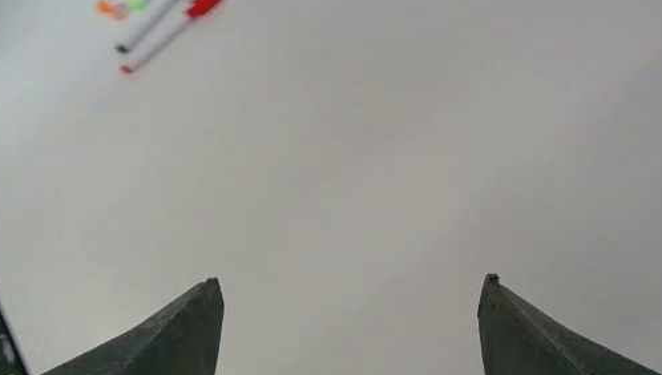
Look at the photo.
Prompt: Give me the range from the camera to pixel (1,170).
(a) 0.256m (b) 0.484m
Response: b

Prompt: From this vantage point, how far off is pixel (161,270)?
(a) 0.197m (b) 0.095m (c) 0.408m
Response: c

Prompt: please estimate depth for pixel (126,327)
(a) 0.395m (b) 1.237m (c) 0.699m
Response: a

Prompt: Range to pixel (414,130)?
(a) 0.117m (b) 0.412m (c) 0.220m (d) 0.063m
Response: b

Prompt: Check if pixel (347,136) is closer to camera than pixel (295,358).
(a) Yes (b) No
Response: b

Prompt: 0.57m — is pixel (382,165) closer than that to the camera?
(a) No (b) Yes
Response: b

